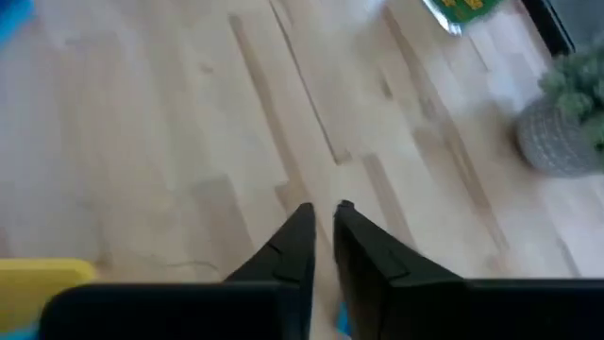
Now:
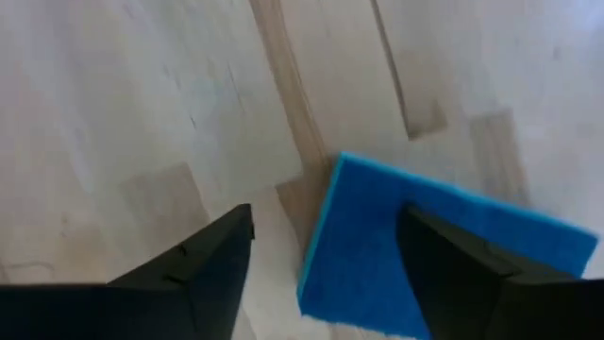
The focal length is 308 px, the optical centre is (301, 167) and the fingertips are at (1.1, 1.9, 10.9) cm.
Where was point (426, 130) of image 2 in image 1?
[343, 160]
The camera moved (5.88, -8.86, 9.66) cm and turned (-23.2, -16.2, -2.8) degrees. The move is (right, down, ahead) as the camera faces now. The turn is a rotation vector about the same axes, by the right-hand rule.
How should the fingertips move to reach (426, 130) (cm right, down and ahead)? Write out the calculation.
In image 1: (343, 160)
Lens distortion: small
Corrected for the turn = (343, 160) rotated by (23.2, 16.2, 2.8) degrees = (453, 24)
Parallax in y = 24 - 130 = -106 px
Pixels from centre = 24 - 167 = -143 px
Depth = (focal length × move down - pixels from centre × move ahead) / parallax = (308 × (-8.86) - (-143) × 9.66) / (-106) = (-2728.88 - (-1381.38)) / (-106) = -1347.5 / (-106) = 12.7 cm
Right of the camera = (x - centre x) × depth / focal length = (426 - 301) × 12.7 / 308 = 5.2 cm
Down from the camera = (y - centre y) × depth / focal length = (130 - 167) × 12.7 / 308 = -1.5 cm
Offset = (right, down, depth) - fingertips = (5.2, -1.5, 12.7) - (1.1, 1.9, 10.9) = (4.1, -3.4, 1.8) cm
Would the fingertips close on that exact spot? no
